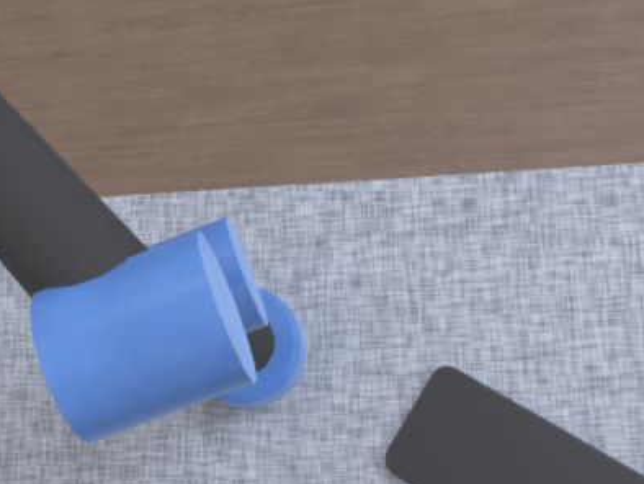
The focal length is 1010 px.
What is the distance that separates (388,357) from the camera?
61.2cm

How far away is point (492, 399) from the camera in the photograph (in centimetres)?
59.1

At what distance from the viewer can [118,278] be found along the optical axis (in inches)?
12.34

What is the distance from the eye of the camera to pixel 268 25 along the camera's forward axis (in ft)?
4.99

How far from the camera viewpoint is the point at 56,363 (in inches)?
11.95

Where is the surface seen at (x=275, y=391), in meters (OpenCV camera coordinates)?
(-0.027, 0.087, 0.582)

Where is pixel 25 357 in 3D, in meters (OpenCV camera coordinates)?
(-0.191, 0.074, 0.635)

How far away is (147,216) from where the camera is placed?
65.2 cm

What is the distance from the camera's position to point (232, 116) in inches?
58.63

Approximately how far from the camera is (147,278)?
0.31 m

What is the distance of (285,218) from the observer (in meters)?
0.64
